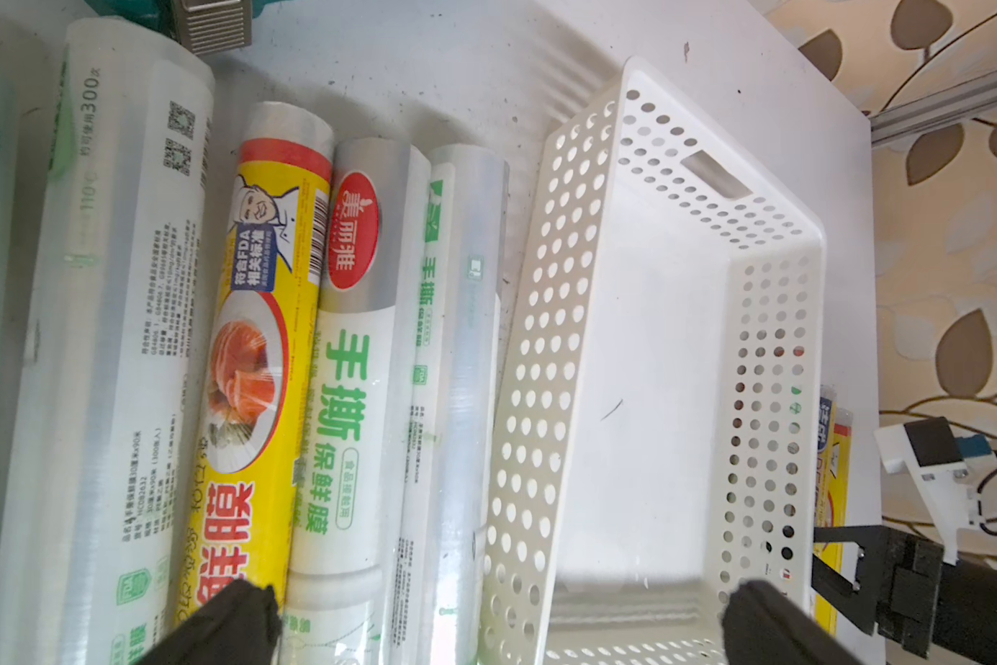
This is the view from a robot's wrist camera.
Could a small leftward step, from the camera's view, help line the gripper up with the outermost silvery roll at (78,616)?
yes

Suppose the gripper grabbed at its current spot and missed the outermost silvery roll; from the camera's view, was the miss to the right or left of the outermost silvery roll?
right

